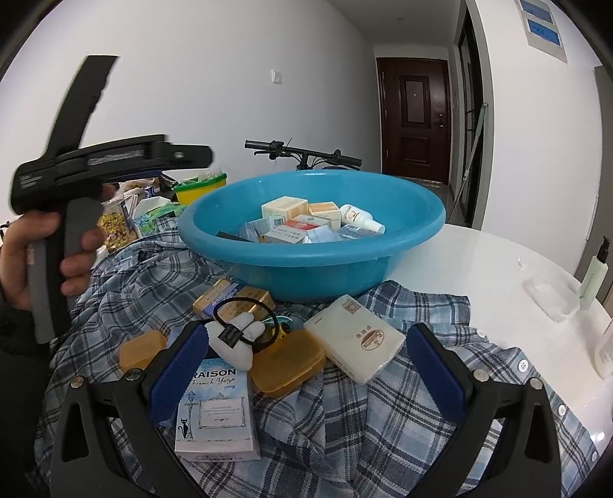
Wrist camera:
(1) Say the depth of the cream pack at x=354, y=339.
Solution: Roughly 17.9 cm from the viewpoint.
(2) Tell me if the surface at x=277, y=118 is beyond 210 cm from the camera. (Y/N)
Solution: N
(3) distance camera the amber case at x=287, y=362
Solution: About 16.9 cm from the camera.
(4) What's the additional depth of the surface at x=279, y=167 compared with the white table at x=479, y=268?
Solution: Close to 110.4 cm.
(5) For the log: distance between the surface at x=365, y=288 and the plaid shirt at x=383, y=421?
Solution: 13.6 cm
